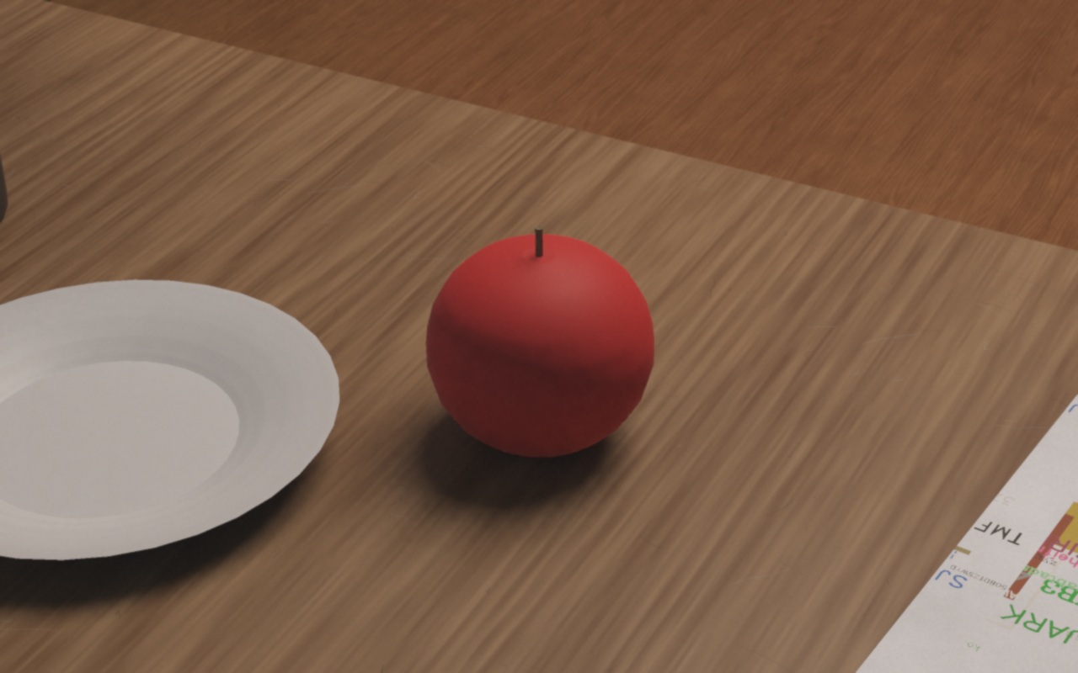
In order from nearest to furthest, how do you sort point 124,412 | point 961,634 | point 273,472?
1. point 961,634
2. point 273,472
3. point 124,412

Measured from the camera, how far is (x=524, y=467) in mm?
674

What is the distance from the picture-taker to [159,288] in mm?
738

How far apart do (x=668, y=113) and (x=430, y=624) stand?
196.6 centimetres

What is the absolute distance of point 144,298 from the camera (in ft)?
2.412

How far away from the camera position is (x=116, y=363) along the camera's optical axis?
28.30 inches

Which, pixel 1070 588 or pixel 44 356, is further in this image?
pixel 44 356

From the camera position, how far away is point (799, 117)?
8.272 feet

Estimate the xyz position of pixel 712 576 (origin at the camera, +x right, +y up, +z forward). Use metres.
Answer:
(0.053, -0.073, 0.627)

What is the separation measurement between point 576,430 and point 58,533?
16.3cm

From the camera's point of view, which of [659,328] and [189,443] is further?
[659,328]

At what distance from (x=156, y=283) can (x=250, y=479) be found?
0.121 m

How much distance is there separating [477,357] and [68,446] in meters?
0.144

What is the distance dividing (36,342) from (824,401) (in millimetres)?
275

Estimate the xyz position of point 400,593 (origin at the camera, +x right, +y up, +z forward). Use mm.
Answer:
(-42, -78, 622)

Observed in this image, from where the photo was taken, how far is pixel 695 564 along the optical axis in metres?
0.632

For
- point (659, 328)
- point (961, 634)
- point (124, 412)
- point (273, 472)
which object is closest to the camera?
point (961, 634)

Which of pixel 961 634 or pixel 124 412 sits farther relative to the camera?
pixel 124 412

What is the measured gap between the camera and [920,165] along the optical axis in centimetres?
241.8

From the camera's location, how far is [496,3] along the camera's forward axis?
2804 millimetres

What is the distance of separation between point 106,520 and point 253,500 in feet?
0.157

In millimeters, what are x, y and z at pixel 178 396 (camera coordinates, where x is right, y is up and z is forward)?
(-123, -21, 702)

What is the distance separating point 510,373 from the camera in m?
0.637
